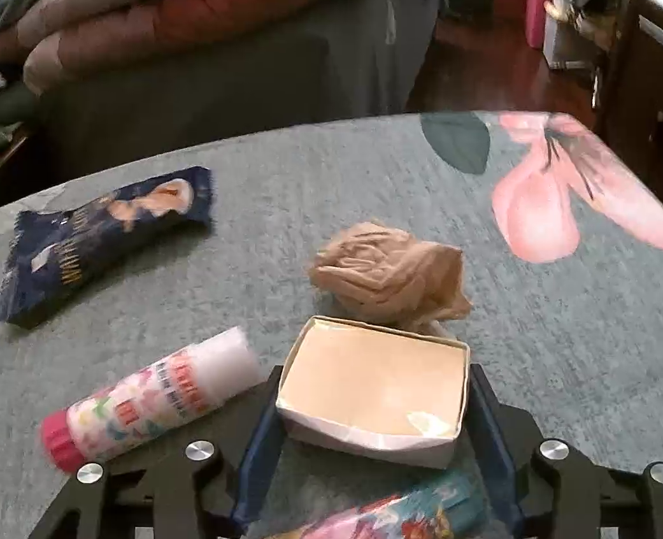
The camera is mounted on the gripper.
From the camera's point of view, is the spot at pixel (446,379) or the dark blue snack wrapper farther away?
dark blue snack wrapper
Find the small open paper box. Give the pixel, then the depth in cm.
(376,391), 10.3 cm
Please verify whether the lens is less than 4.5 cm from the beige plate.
Not in frame
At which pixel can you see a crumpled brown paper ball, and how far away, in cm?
(388,277), 11.8 cm
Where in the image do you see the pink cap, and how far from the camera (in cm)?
(62,441), 10.0 cm
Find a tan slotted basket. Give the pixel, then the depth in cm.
No tan slotted basket visible
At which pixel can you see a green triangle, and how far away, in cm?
Not in view
